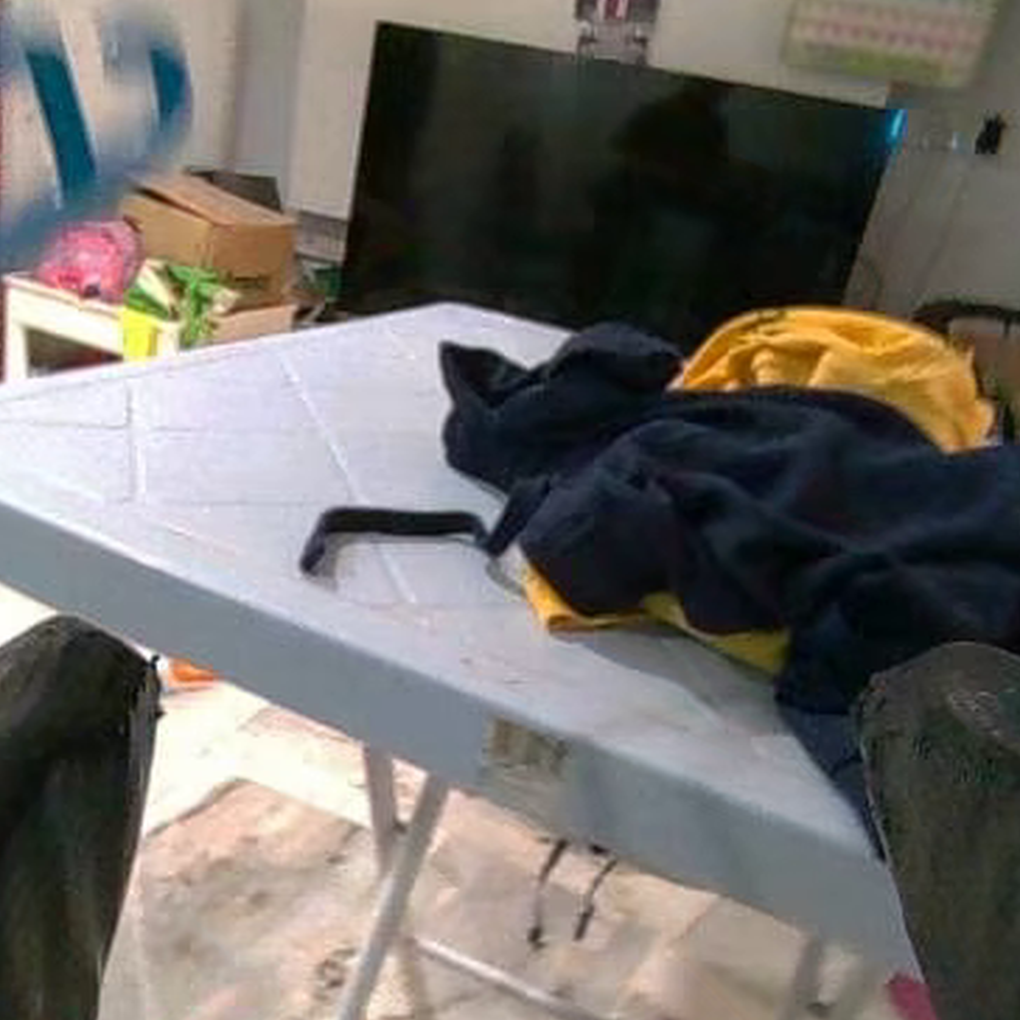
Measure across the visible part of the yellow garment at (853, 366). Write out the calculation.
Real size ≈ 15.7 cm
Endpoints: (710, 334), (988, 398)
Size in pixels = √((988 − 710)² + (398 − 334)²) = 285 px
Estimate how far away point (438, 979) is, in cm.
126.8
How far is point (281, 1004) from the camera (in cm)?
120.4
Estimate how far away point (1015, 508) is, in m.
0.415
